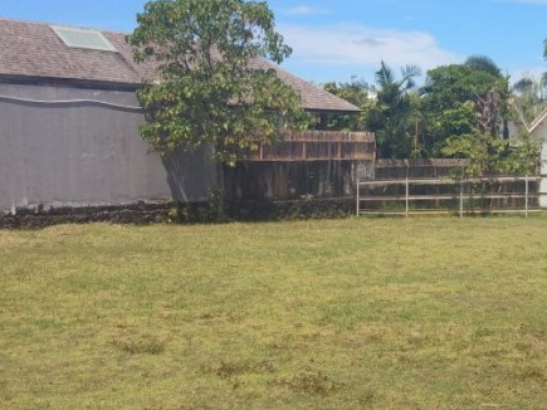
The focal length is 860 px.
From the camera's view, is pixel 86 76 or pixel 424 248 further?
pixel 86 76

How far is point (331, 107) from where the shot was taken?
25.1 meters

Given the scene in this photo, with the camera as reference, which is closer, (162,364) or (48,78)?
(162,364)

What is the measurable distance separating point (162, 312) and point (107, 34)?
50.1ft

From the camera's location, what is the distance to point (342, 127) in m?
27.7

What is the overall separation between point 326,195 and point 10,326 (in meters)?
14.9

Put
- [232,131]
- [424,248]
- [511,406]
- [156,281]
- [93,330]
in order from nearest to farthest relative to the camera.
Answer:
[511,406]
[93,330]
[156,281]
[424,248]
[232,131]

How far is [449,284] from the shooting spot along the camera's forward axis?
35.4 feet

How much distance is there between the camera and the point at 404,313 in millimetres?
8920

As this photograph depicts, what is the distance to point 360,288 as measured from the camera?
1058cm

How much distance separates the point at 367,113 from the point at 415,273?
67.9 feet

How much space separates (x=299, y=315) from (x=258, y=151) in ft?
39.2

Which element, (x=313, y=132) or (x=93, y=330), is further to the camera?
(x=313, y=132)

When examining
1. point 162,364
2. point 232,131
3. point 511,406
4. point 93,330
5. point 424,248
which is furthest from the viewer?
point 232,131

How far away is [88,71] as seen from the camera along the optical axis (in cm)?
2088

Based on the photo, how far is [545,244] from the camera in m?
15.2

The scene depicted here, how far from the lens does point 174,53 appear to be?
65.1 ft

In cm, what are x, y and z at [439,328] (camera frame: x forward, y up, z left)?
(816, -120, -160)

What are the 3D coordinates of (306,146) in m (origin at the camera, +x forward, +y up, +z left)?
(22.56, 1.53, -0.88)

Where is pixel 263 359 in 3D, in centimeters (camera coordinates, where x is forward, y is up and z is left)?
(718, -127, 7)

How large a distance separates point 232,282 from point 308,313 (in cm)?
235

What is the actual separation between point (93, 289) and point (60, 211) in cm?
890

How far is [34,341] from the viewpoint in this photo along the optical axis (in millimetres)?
8033
